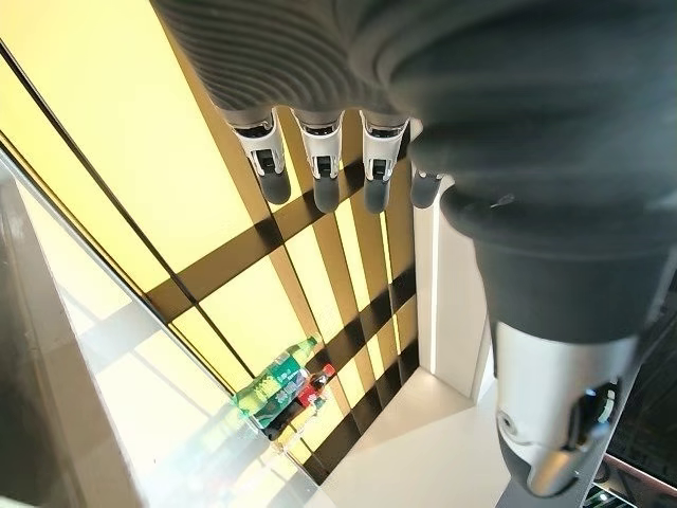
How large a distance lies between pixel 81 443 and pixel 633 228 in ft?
0.481

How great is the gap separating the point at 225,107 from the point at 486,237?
2.88 inches

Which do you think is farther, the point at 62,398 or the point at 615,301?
the point at 62,398

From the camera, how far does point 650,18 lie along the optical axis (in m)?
0.037

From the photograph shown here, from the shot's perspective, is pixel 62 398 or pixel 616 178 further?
pixel 62 398

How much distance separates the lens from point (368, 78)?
6.4 cm

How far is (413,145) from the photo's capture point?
0.063 meters

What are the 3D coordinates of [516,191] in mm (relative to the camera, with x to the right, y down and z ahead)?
(28, -13, 54)

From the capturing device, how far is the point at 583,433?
6.7 centimetres

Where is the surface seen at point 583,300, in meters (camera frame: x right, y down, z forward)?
(0.040, 0.004, 0.056)

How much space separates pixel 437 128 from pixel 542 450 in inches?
2.75

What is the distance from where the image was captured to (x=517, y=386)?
6.8cm

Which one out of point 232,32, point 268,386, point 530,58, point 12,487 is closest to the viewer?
point 530,58

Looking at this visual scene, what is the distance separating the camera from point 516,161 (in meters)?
0.051

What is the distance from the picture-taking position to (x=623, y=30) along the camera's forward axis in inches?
1.48

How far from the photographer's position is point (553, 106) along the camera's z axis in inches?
1.78

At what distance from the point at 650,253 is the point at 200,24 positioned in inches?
3.40

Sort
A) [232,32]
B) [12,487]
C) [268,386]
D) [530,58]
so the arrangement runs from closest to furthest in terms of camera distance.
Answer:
[530,58] < [232,32] < [12,487] < [268,386]

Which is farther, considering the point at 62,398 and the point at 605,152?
the point at 62,398

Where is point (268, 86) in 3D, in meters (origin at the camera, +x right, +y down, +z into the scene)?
(-0.017, -0.043, 0.076)

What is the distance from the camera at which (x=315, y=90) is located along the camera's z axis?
7.4 centimetres
